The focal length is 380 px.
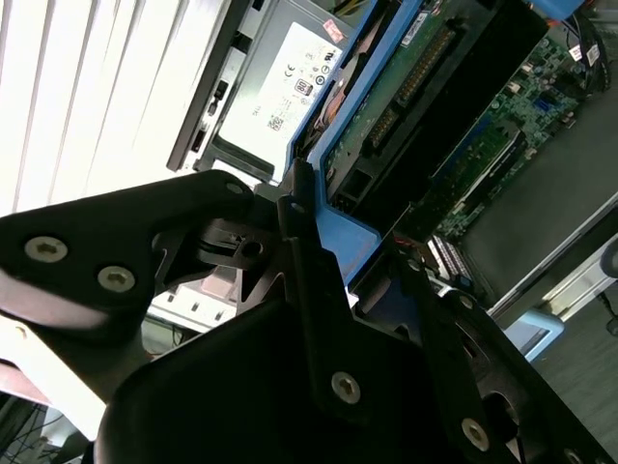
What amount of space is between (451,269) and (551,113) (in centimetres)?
20.8

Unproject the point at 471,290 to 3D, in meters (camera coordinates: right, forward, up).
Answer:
(0.166, 0.385, -0.062)

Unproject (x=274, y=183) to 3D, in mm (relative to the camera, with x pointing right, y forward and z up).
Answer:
(-28, 318, 38)

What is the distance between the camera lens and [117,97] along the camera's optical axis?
43.8 centimetres

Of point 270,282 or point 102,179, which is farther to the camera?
point 102,179

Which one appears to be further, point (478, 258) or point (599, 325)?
point (599, 325)

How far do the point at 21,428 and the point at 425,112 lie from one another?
91.11 inches

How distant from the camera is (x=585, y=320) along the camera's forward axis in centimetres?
178.2

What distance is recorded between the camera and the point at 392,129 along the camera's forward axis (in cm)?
13.1

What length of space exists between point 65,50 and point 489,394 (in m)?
0.502

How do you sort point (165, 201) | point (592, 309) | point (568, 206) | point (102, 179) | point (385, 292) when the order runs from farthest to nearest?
point (592, 309)
point (102, 179)
point (568, 206)
point (385, 292)
point (165, 201)

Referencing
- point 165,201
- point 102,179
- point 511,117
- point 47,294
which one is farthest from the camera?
point 102,179

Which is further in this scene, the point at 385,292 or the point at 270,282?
the point at 385,292

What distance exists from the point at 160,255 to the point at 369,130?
82 mm

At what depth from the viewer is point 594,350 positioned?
1.875 meters

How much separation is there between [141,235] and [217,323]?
0.579m

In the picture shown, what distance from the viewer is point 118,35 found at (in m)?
0.404

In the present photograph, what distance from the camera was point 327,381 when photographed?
0.211 ft

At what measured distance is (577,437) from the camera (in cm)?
8.6

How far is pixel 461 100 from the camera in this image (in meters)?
0.124

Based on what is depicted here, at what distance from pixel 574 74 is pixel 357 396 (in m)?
0.472

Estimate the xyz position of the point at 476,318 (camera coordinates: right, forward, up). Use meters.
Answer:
(0.050, 0.113, -0.026)

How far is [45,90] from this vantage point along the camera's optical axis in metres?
0.434
